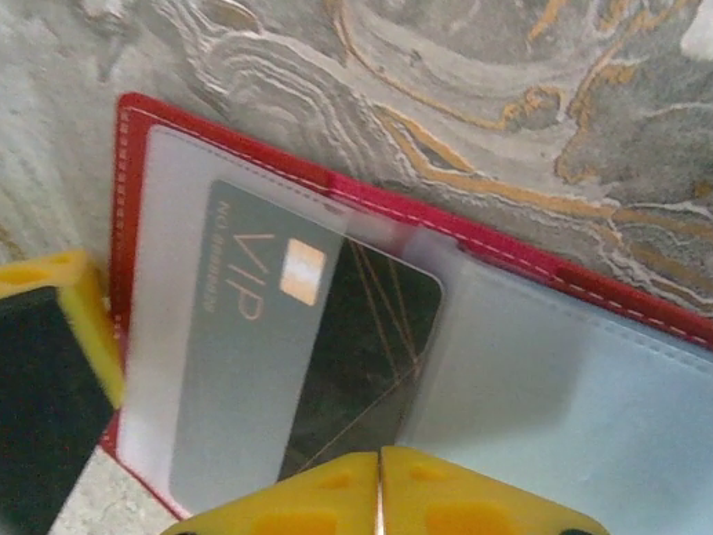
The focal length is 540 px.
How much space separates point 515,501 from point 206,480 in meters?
0.092

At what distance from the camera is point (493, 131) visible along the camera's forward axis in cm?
8.9

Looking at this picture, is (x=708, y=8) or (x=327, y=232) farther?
(x=327, y=232)

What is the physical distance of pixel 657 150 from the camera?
0.077m

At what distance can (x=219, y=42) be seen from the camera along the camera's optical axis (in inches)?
4.45

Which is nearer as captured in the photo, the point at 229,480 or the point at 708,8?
the point at 708,8

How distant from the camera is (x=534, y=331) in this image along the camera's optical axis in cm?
8.6

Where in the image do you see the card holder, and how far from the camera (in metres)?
[621, 395], 0.083 metres

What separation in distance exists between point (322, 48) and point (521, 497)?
0.083 metres

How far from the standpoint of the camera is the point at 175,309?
0.130 meters

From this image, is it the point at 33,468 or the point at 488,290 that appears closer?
the point at 488,290

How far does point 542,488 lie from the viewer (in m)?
0.092

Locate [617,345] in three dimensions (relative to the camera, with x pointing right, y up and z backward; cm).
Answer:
(4.0, -1.2, -8.2)

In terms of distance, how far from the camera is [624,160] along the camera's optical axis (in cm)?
8.0

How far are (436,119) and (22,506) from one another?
0.112 metres

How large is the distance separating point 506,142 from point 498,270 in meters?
0.021

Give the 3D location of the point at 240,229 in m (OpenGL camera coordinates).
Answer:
(-0.024, 0.008, -0.114)

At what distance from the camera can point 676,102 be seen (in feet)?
0.246
